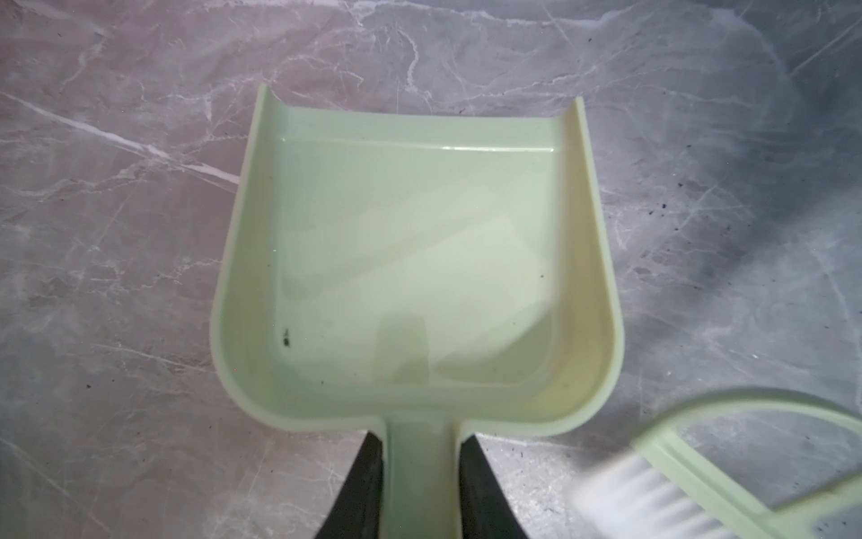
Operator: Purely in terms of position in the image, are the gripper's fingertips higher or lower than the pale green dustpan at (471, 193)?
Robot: The gripper's fingertips are lower in the image.
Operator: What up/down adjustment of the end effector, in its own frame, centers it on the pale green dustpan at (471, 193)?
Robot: Shift 4.9cm up.
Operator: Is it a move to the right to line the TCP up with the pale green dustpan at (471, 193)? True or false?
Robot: true
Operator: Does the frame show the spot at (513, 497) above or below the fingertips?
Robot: In the frame, the spot at (513, 497) is below the fingertips.
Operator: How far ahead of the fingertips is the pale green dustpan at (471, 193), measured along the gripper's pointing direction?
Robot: The pale green dustpan at (471, 193): 8.8cm.
